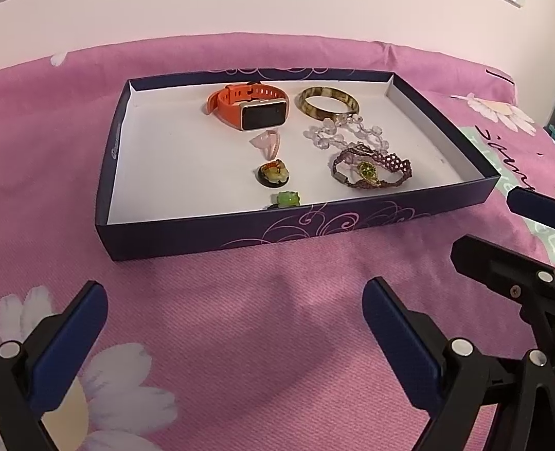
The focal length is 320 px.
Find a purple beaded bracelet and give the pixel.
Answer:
(371, 170)

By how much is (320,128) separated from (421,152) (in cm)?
10.1

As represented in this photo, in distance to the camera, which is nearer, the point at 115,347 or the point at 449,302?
the point at 115,347

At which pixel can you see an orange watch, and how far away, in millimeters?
[250,109], 244 millimeters

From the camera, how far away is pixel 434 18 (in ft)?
1.20

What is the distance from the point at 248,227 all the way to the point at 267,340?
0.198 feet

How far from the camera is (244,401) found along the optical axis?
128 mm

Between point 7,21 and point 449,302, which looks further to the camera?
point 7,21

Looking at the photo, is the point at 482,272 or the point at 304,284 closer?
the point at 482,272

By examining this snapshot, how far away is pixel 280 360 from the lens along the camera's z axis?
14.4 centimetres

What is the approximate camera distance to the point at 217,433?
11.6 centimetres

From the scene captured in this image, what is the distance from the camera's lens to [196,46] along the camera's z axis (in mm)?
315

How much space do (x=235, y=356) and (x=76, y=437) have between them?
0.292 ft

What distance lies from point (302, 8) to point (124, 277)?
362 mm

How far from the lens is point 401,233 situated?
0.21 meters

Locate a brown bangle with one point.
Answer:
(327, 101)

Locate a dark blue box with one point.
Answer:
(334, 227)

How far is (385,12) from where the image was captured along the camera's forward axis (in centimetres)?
34.9

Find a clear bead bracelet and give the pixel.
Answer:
(344, 133)

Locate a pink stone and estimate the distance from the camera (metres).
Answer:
(268,142), 0.239 metres

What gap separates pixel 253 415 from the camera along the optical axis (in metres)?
0.12

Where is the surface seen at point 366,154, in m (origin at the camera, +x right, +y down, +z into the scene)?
(0.071, -0.054, 0.236)

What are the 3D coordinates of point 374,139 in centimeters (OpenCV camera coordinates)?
(9.1, -7.7, 27.4)
